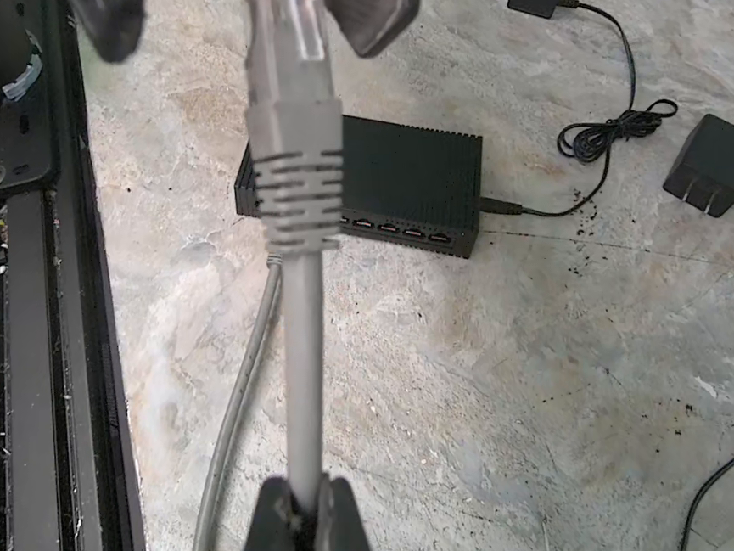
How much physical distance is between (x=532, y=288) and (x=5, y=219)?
1.023 ft

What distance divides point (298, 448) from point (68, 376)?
25.4cm

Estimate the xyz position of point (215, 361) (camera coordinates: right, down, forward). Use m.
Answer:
(-0.080, 0.041, 0.304)

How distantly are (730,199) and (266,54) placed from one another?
358 mm

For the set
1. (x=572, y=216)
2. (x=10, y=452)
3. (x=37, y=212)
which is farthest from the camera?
(x=572, y=216)

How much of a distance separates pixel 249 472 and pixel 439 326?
4.73 inches

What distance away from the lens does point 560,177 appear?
1.240 feet

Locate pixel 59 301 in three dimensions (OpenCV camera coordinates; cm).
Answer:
(-17.5, 1.4, 31.5)

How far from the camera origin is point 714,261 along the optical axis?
0.361m

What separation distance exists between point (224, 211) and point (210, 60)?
12.5 centimetres

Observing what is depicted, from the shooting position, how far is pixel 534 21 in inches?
17.34

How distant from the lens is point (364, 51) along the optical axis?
93mm

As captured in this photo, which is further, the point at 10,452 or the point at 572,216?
the point at 572,216

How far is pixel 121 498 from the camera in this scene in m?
0.278

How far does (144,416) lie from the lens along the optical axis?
0.290m

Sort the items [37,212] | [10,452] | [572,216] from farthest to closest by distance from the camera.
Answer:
1. [572,216]
2. [37,212]
3. [10,452]

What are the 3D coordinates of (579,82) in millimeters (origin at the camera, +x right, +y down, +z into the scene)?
(151, -131, 416)

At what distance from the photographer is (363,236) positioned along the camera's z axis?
0.340 metres

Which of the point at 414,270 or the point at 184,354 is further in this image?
the point at 414,270

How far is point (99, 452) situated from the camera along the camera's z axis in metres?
0.282

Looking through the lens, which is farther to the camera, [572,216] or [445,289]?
[572,216]

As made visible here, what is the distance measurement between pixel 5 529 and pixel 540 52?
0.428 meters

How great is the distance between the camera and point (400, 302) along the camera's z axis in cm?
33.0
